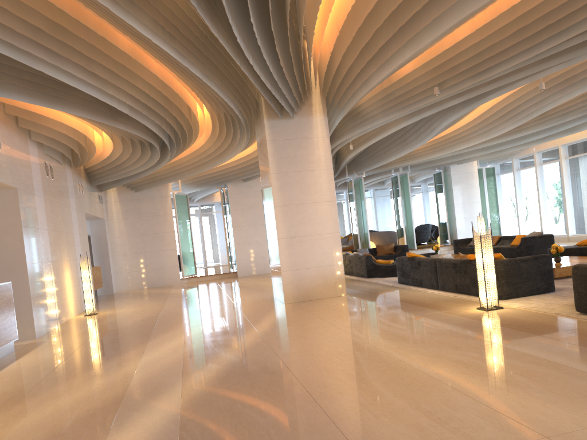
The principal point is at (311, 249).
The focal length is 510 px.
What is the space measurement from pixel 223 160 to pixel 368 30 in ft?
26.1

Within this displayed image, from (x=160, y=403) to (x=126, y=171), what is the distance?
11.2 metres

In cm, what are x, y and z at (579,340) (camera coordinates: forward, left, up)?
(475, -251, -85)

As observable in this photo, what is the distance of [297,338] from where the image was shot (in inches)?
246

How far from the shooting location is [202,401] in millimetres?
4146

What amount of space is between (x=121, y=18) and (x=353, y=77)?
4157 millimetres

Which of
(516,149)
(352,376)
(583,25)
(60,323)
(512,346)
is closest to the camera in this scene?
(352,376)

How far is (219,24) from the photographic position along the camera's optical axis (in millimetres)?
5621

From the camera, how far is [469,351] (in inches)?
188

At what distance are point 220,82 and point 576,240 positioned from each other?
15.1 m

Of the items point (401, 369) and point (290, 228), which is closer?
point (401, 369)

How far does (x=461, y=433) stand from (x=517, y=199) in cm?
1982

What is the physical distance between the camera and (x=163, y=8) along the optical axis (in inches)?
213

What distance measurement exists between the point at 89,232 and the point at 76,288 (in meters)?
5.77

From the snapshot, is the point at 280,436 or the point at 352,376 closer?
the point at 280,436

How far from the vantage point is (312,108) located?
32.3ft

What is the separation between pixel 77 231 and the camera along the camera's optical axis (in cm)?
1297

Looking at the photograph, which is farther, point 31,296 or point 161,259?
point 161,259

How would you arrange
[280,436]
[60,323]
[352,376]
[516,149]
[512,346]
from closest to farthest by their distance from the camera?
[280,436]
[352,376]
[512,346]
[60,323]
[516,149]

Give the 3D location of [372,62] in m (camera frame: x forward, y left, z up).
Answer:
(7.59, -0.92, 2.80)

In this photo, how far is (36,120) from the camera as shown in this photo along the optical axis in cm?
924

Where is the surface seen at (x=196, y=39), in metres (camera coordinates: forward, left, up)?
(6.35, 1.43, 2.63)

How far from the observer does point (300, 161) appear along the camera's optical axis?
32.1 ft
